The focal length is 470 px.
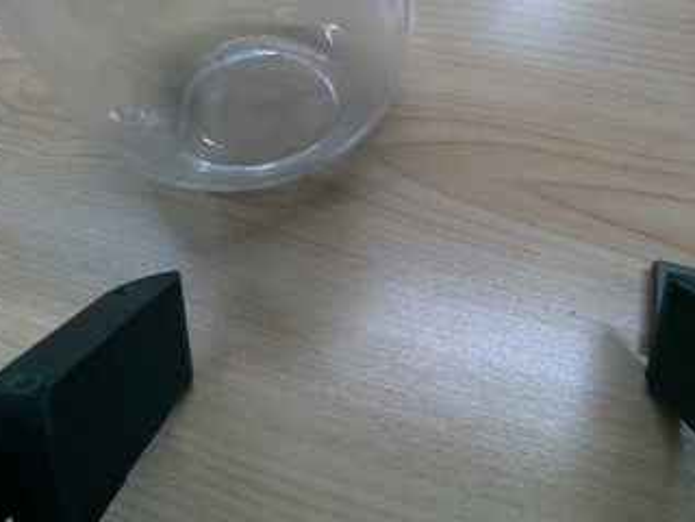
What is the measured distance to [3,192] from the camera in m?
0.126

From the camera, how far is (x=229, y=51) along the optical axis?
0.460 feet

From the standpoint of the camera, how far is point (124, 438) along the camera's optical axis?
6.8cm

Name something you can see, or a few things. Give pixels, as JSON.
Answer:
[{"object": "clear round glass jar", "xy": [209, 88]}]

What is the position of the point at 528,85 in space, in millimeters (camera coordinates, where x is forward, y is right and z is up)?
(133, 52, 50)

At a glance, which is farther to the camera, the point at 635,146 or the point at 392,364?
the point at 635,146

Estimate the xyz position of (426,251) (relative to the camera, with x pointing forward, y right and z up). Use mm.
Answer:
(110, 19, 2)

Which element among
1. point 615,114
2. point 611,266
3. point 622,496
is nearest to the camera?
point 622,496

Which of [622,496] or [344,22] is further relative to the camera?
[344,22]

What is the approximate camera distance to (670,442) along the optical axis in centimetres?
8.8

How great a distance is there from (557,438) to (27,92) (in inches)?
6.57

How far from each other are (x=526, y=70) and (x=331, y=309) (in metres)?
0.093

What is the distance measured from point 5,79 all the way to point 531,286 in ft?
0.526

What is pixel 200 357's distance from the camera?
0.102 metres

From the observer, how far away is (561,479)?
0.087 meters

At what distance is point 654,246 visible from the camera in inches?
4.22

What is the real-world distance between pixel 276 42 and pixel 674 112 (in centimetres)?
11.6

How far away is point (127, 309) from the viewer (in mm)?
71
